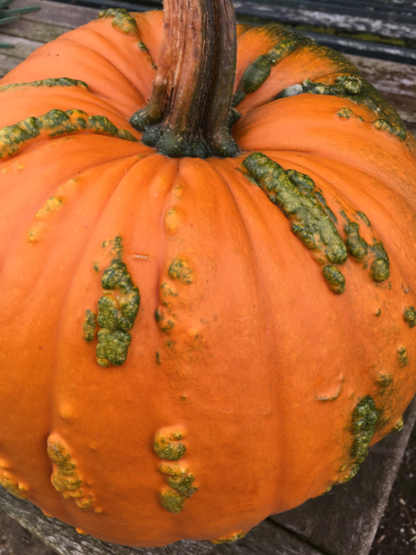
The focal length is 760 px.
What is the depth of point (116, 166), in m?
0.450
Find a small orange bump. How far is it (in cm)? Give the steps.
Position in the image: (229, 538)
Opposite edges: (211, 542), (245, 533)
Apparent span = sqrt((245 - 211)^2 + (542 - 533)^2) = 35 px
Physical span ≈ 2.2 cm
Depth = focal length * physical span / apparent span = 760 * 2.2 / 35 = 47.8 cm
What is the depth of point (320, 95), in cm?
51.5
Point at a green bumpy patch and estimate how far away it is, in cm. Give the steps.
Position in the image: (353, 94)
Opposite edges: (305, 79), (403, 123)
Apparent span = sqrt((403 - 305)^2 + (123 - 79)^2) = 107 px
Physical span ≈ 7.5 cm
Depth = focal length * physical span / apparent span = 760 * 7.5 / 107 = 53.3 cm
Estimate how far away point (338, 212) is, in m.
0.449
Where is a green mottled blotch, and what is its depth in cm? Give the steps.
Position in the image: (116, 309)
Opposite edges: (113, 365), (120, 237)
Apparent span = sqrt((120 - 113)^2 + (365 - 237)^2) = 128 px
Physical span ≈ 6.9 cm
Depth = focal length * physical span / apparent span = 760 * 6.9 / 128 = 41.0 cm
